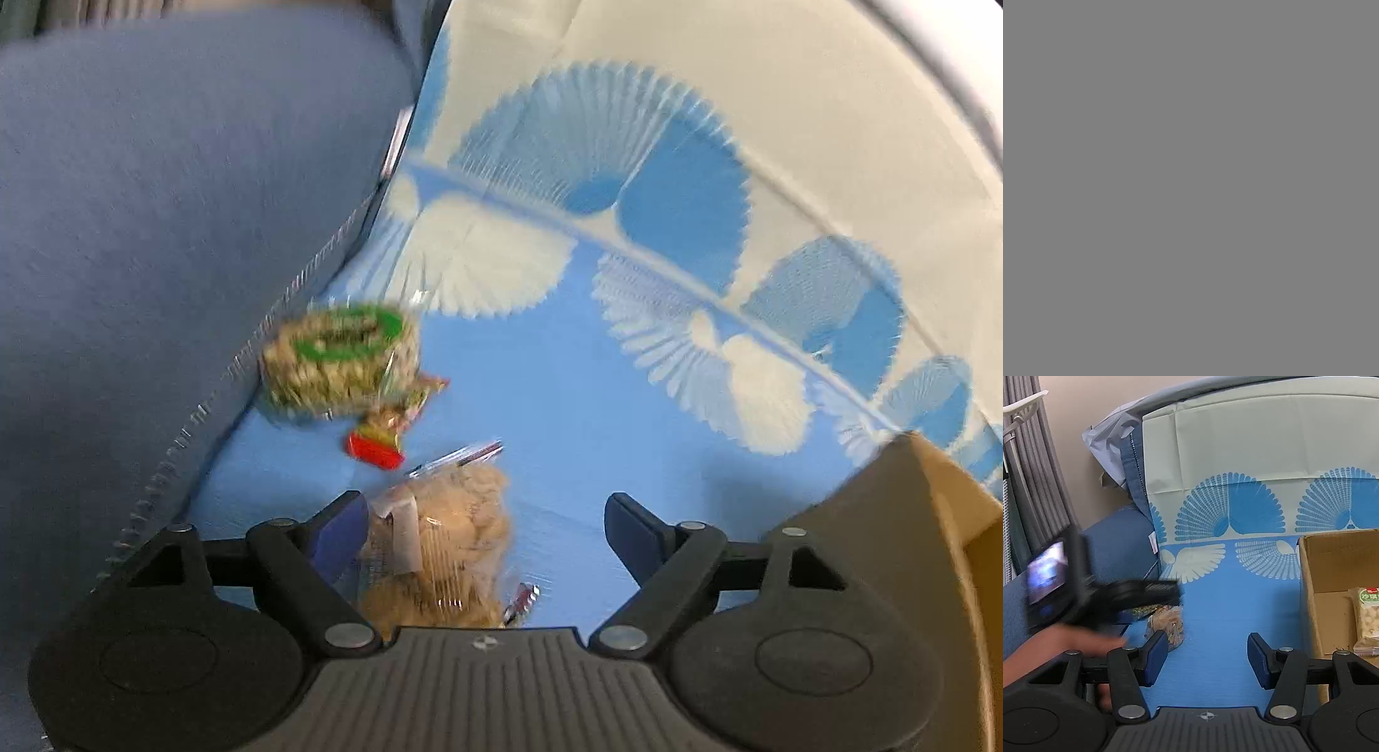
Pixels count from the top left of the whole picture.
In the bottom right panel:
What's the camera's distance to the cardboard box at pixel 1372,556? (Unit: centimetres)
31.4 cm

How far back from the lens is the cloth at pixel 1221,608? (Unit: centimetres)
45.6 cm

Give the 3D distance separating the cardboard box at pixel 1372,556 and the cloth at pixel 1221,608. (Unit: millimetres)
274 mm

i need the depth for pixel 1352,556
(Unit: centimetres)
32.5 cm

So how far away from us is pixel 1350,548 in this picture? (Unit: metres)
0.322 m

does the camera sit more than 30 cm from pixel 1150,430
yes

